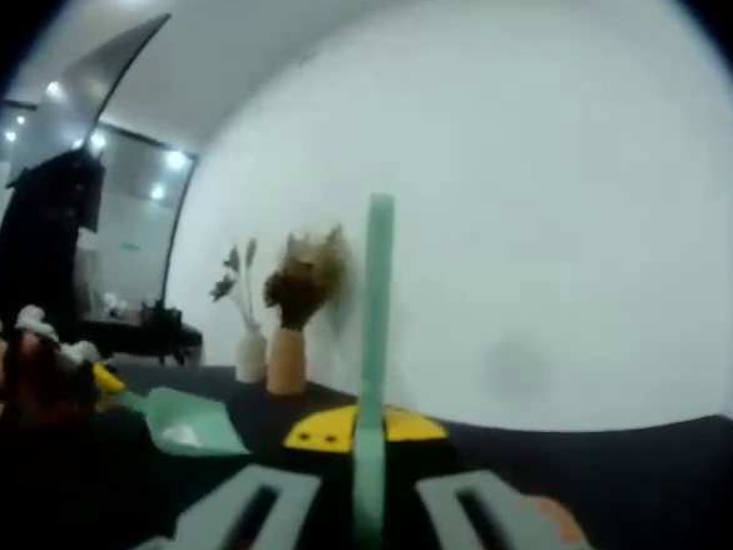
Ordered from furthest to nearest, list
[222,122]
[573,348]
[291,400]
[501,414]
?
[222,122], [291,400], [501,414], [573,348]

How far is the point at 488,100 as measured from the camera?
1.504ft

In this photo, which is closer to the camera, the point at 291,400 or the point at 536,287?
the point at 536,287

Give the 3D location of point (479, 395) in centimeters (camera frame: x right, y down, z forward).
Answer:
(19.3, 20.6, 38.8)

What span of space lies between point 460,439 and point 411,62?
96.1cm

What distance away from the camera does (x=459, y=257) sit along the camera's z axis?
1.501 feet

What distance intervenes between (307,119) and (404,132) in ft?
1.607

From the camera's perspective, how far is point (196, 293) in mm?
1254

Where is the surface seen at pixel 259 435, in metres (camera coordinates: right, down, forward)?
(-0.147, 0.218, 0.290)

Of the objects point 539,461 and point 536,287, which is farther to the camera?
point 536,287

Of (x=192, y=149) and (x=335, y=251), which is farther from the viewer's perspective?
(x=192, y=149)

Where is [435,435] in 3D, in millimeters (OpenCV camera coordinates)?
(25, 59, 81)

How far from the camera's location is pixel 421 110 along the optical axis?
56.2cm

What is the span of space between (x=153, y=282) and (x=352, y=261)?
2119 mm

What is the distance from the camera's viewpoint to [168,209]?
5.983 ft

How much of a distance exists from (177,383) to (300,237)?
1.673 feet

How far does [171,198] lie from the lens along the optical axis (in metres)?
1.833

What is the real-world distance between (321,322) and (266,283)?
0.604ft

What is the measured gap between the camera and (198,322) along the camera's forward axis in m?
1.176

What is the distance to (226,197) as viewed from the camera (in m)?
1.190

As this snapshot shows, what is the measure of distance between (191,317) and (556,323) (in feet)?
5.355

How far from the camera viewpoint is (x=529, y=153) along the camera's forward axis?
1.299ft

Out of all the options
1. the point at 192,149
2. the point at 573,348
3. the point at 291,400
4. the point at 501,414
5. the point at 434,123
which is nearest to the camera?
the point at 573,348
